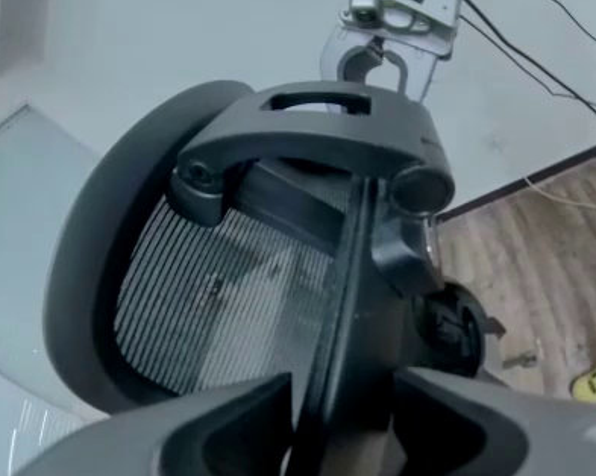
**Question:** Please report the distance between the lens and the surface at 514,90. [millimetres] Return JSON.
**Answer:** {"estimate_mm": 626}

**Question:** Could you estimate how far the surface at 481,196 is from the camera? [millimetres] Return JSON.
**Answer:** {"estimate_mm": 1017}

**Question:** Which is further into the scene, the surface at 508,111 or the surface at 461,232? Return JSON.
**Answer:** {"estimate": "surface at 461,232"}

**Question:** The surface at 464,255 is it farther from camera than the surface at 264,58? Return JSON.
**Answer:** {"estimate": true}

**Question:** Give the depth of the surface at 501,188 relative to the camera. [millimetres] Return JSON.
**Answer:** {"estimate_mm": 941}

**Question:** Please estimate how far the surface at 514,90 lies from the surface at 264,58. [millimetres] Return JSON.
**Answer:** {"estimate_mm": 1062}

